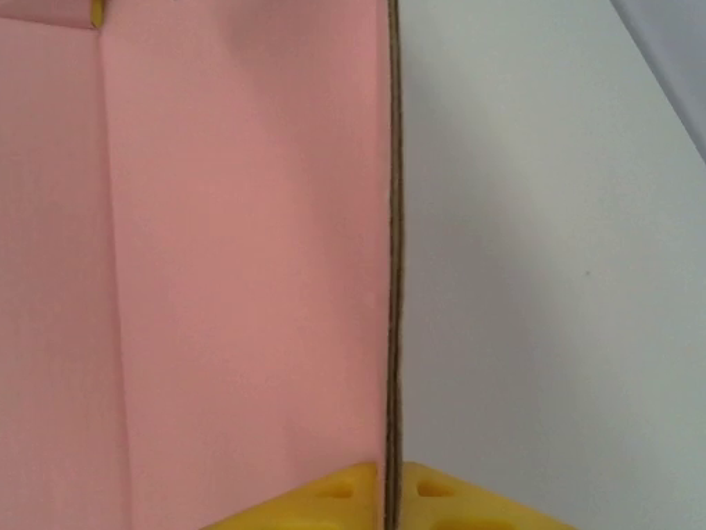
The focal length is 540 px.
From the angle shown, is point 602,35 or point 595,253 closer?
point 595,253

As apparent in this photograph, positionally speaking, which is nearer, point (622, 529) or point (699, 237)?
point (622, 529)

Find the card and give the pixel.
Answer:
(237,225)

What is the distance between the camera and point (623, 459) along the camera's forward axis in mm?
280

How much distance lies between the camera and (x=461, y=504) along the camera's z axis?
0.240ft

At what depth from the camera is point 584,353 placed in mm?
298

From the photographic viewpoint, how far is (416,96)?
332 millimetres

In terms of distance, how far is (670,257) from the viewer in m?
0.350

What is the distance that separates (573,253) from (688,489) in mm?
146

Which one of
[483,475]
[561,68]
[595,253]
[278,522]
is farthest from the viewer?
[561,68]

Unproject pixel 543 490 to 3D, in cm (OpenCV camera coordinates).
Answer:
(9.4, 11.1, 25.8)

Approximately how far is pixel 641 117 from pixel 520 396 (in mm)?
253

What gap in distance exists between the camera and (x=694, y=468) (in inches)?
11.47

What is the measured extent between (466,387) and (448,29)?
240 mm

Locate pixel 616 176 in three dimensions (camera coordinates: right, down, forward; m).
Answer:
(0.180, -0.060, 0.362)

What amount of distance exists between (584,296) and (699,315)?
9.2cm

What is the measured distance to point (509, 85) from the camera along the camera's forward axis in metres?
0.363

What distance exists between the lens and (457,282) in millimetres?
289
